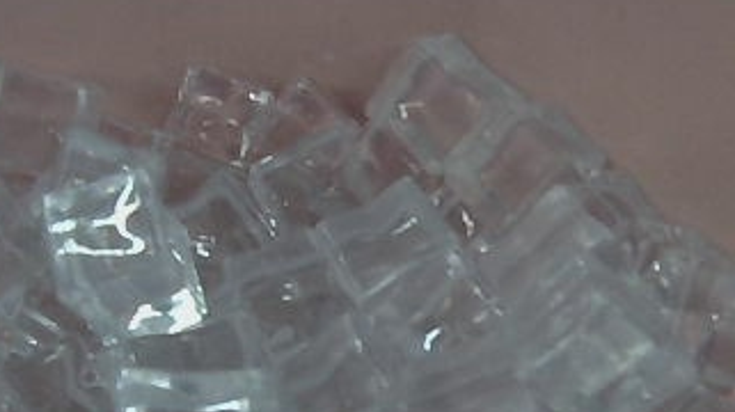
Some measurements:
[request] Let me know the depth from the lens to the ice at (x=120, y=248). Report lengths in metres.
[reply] 0.188
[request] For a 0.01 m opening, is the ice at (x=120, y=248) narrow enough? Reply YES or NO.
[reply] NO
